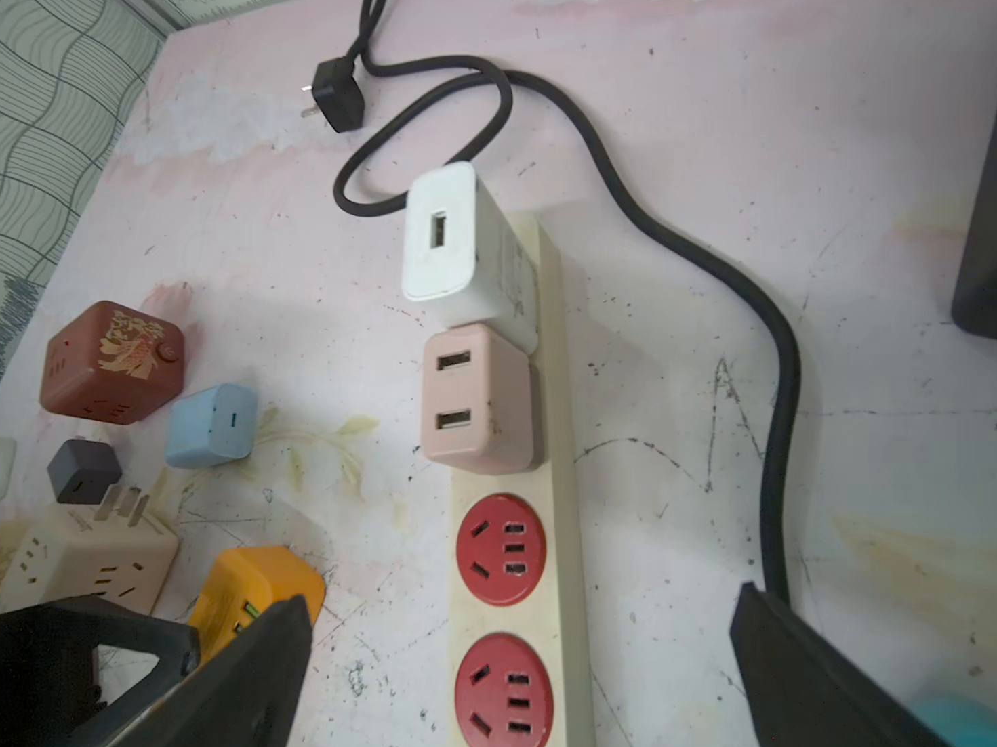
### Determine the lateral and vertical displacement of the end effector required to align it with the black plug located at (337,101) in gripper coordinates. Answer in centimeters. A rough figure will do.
12 cm to the left, 10 cm up.

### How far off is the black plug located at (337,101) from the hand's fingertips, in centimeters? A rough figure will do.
32 cm.

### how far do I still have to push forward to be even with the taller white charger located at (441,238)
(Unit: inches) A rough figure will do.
3 in.

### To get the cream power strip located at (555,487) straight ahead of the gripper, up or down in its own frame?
Down.

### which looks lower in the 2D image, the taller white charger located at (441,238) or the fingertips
The fingertips.

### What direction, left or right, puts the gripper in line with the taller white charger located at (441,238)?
Left.

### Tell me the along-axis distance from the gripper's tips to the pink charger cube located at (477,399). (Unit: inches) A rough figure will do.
2 in.

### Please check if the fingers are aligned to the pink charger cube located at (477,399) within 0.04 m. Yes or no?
Yes.

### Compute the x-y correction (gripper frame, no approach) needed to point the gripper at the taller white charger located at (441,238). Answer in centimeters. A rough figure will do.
3 cm to the left, 6 cm up.

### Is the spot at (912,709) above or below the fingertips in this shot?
Below.

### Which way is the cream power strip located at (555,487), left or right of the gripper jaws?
Right.

